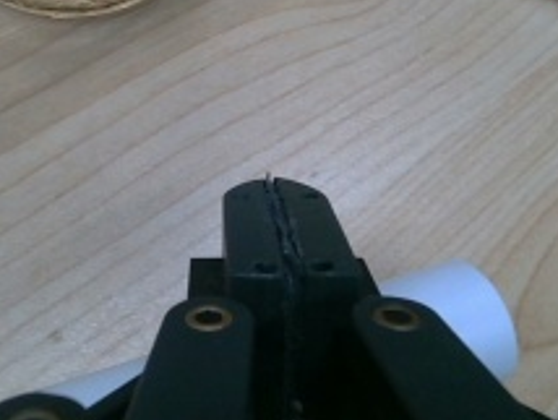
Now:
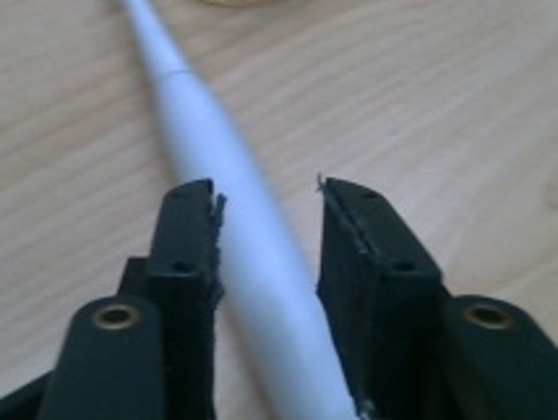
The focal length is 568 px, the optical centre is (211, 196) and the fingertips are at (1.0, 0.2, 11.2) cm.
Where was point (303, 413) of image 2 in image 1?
out of view
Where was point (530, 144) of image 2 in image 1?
[494, 241]
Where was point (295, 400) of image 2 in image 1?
out of view
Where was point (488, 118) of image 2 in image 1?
[435, 199]
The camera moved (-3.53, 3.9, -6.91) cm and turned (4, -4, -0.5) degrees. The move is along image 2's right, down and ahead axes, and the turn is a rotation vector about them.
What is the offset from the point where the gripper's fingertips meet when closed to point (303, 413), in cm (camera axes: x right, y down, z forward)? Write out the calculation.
In image 1: out of view, so can't triangulate
Depth by eye ≈ 12.5 cm
Right of the camera = (x - centre x) × depth / focal length = (303 - 211) × 12.5 / 568 = 2.0 cm
Down from the camera = (y - centre y) × depth / focal length = (413 - 196) × 12.5 / 568 = 4.8 cm
Offset = (right, down, depth) - fingertips = (2.0, 4.8, 12.5) - (1.0, 0.2, 11.2) = (1.0, 4.6, 1.3) cm
Would closing now pinch that exact spot? no
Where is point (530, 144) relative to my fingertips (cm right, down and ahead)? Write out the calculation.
In image 1: (494, 241)
Lens distortion: small
With the camera's turn undone = (494, 241) rotated by (-4, 4, 0.5) degrees = (547, 287)
Parallax in y = 287 - 144 = 143 px
Pixels from centre = 287 - 196 = 91 px
Depth = (focal length × move down - pixels from centre × move ahead) / parallax = (568 × 3.9 - 91 × (-6.91)) / 143 = (2215.2 - (-628.81)) / 143 = 2844.01 / 143 = 19.9 cm
Right of the camera = (x - centre x) × depth / focal length = (530 - 211) × 19.9 / 568 = 11.2 cm
Down from the camera = (y - centre y) × depth / focal length = (144 - 196) × 19.9 / 568 = -1.8 cm
Offset = (right, down, depth) - fingertips = (11.2, -1.8, 19.9) - (1.0, 0.2, 11.2) = (10.2, -2.0, 8.7) cm
Would closing now pinch that exact spot? no
